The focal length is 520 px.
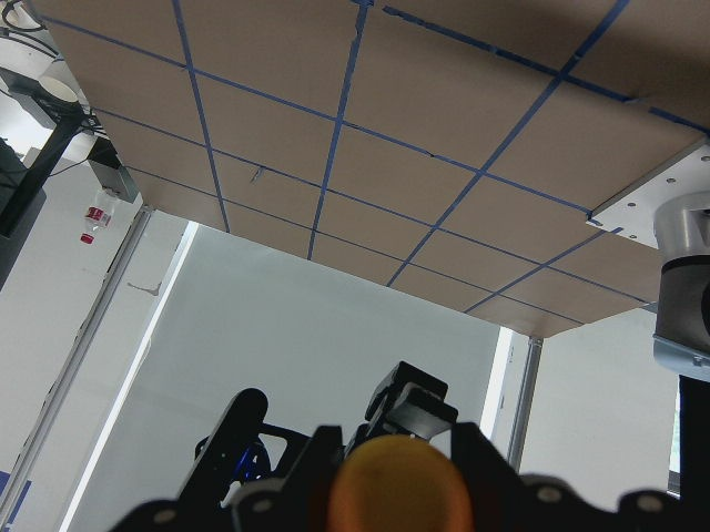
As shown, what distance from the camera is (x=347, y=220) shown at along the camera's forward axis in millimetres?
1142

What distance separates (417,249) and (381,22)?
2.117 feet

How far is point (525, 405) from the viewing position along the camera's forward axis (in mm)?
1572

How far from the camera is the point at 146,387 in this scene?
2411mm

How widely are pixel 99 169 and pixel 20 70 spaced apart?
29.7 centimetres

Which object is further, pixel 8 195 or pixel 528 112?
pixel 8 195

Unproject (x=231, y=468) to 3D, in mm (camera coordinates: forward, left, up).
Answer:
(313, 76, -123)

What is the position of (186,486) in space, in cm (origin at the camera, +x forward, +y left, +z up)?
(30.6, 10.1, -13.1)

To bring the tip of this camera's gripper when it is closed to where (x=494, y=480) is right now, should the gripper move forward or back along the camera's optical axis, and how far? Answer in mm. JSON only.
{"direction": "back", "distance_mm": 39}

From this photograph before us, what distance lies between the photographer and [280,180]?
105.8cm

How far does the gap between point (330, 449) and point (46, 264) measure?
112.01 inches

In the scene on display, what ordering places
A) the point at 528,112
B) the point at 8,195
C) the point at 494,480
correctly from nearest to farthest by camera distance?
the point at 494,480, the point at 528,112, the point at 8,195

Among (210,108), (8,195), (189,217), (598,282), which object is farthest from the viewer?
(189,217)

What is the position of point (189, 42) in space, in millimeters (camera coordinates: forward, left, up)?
(736, 240, 320)

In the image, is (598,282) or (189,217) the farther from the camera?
(189,217)

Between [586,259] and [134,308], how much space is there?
212.8 cm

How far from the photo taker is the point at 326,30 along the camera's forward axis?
2.086 feet

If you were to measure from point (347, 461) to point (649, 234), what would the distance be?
84.0 cm

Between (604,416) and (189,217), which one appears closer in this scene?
(189,217)

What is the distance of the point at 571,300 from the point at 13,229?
1.261 meters

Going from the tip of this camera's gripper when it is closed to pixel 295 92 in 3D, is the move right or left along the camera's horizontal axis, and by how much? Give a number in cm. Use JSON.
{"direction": "left", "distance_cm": 10.4}

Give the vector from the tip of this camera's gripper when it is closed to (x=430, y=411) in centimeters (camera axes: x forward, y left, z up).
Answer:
(9.1, -2.4, -1.3)

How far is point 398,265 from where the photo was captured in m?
1.312

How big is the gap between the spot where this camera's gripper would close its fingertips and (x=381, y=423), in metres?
0.129

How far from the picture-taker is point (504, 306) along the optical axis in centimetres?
136.5

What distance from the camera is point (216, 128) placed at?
3.081 feet

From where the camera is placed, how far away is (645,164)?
0.692 m
